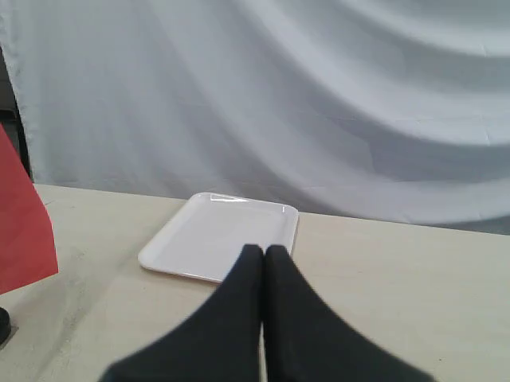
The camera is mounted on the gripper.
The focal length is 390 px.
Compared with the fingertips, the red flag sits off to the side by two hundred fifteen millimetres left.
